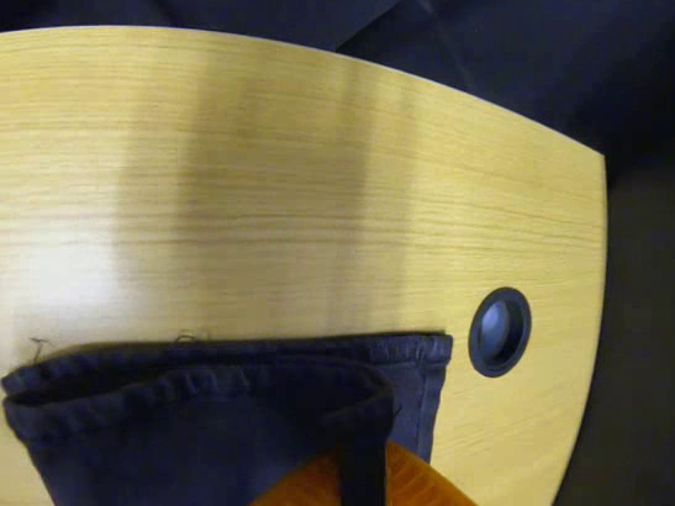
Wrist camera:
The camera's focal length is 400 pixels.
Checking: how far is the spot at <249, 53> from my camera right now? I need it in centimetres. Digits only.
15
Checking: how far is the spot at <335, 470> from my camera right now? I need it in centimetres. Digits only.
11
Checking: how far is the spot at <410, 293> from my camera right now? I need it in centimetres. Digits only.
19
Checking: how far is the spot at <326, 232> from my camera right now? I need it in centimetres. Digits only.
17
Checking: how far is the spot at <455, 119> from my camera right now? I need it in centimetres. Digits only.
20
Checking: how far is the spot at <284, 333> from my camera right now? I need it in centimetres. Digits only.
16
